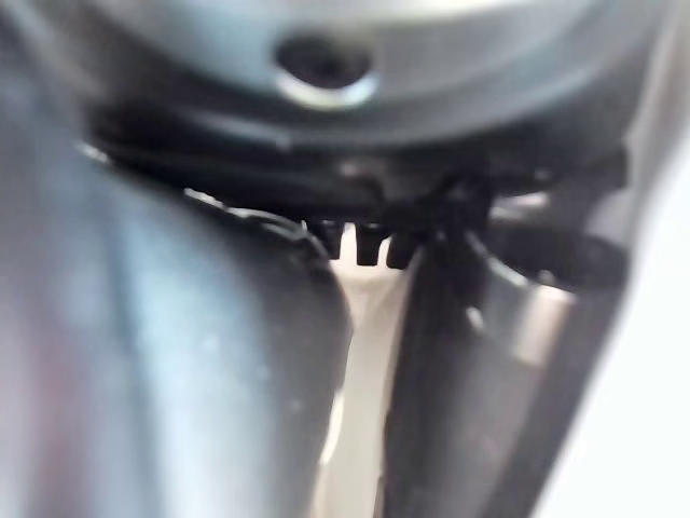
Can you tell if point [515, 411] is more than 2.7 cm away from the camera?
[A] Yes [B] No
A
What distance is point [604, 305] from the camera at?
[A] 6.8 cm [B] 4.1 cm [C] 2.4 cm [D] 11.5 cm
A
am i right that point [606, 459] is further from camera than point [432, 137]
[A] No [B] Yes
B
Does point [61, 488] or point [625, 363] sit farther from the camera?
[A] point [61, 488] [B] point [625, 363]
B
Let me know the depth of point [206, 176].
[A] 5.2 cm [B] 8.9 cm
A
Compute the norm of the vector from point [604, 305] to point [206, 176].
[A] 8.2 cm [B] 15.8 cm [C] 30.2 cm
A
